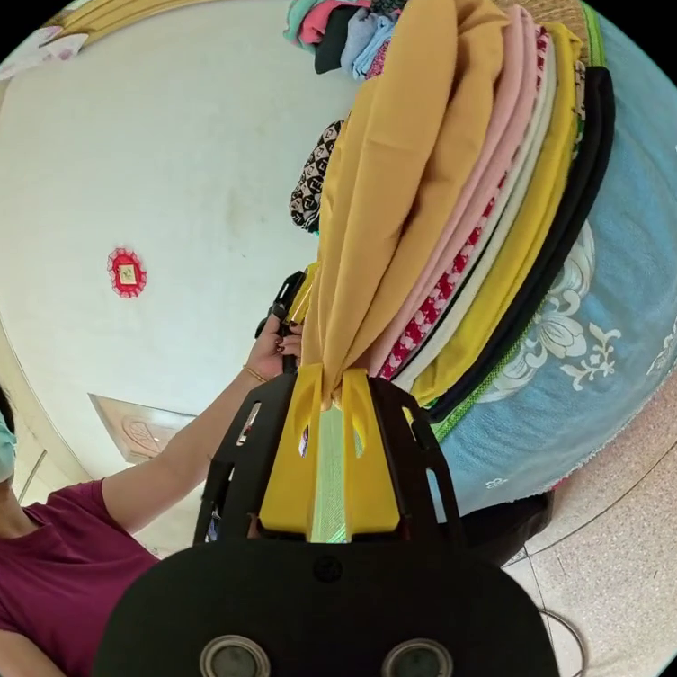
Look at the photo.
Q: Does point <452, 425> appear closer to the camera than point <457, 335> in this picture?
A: No
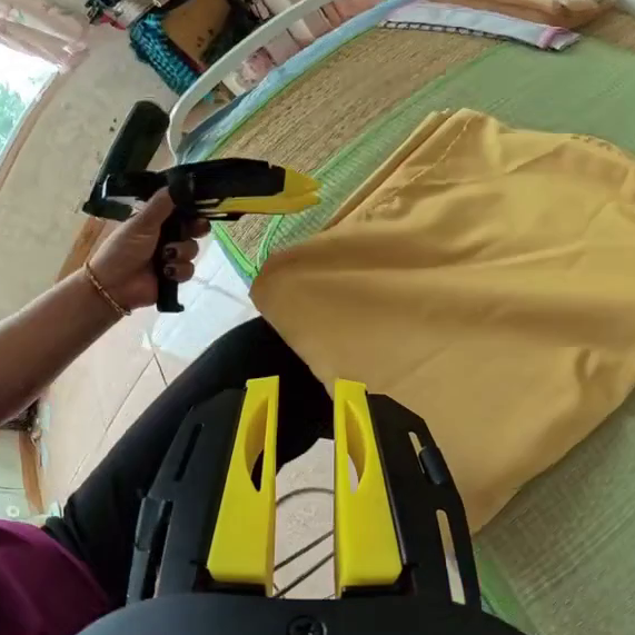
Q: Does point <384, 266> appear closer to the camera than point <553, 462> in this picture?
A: No
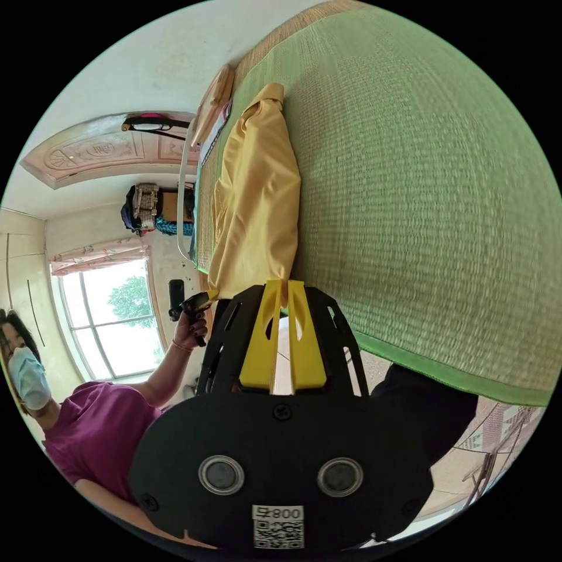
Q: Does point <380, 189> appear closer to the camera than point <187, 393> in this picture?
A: Yes
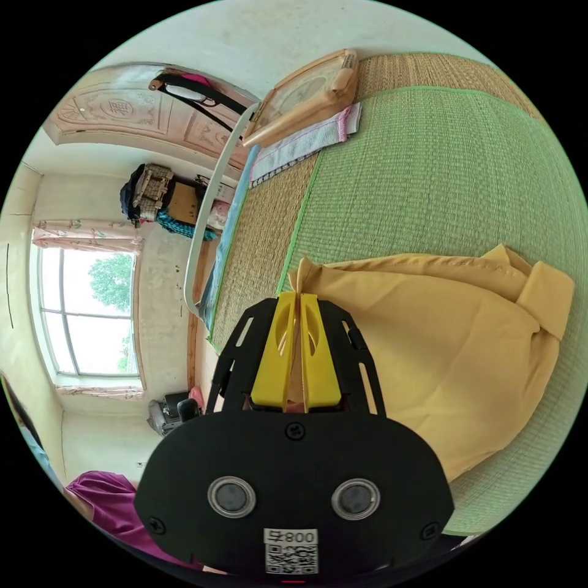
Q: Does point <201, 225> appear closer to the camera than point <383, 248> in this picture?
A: No
